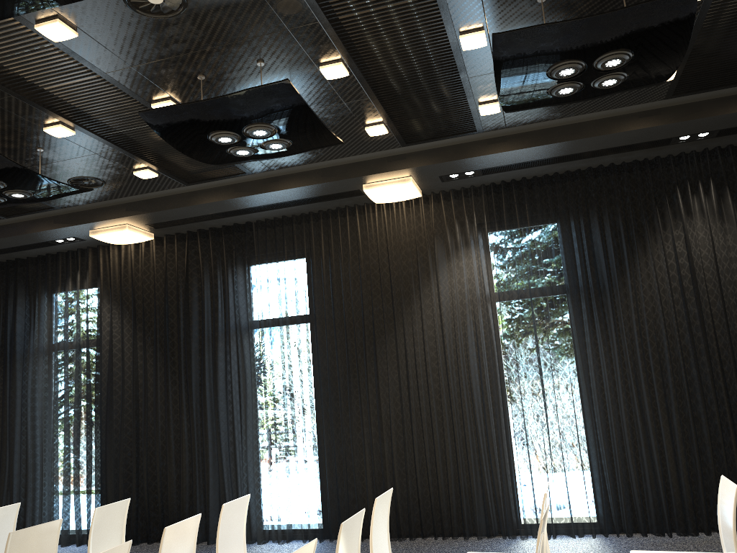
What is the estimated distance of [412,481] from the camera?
6344 millimetres

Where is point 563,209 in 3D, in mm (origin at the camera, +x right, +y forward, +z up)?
(1934, 6319, 659)

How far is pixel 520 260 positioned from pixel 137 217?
408 centimetres

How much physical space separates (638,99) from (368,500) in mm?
4433

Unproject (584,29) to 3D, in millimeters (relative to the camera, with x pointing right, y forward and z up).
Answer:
(1170, 3452, 1333)

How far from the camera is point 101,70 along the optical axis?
4.17 meters

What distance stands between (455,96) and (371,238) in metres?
2.21

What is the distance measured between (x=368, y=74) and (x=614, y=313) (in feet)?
10.6

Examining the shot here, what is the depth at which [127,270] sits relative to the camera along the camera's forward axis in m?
7.64

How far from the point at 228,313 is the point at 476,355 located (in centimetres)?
275

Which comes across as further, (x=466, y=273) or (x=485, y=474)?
(x=466, y=273)

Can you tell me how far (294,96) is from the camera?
3958mm

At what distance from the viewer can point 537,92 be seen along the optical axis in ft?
13.4

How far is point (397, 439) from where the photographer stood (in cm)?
642

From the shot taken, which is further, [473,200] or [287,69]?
[473,200]

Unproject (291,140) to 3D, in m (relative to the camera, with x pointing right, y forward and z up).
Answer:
(-0.55, 4.50, 0.96)

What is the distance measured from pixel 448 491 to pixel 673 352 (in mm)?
2489

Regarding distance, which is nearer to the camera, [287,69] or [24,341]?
[287,69]

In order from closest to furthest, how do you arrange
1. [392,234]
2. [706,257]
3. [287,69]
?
1. [287,69]
2. [706,257]
3. [392,234]

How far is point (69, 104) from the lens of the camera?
4598 mm

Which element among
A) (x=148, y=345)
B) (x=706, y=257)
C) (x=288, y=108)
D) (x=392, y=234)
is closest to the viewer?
(x=288, y=108)

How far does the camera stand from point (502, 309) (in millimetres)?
6410

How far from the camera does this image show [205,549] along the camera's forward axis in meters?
6.64
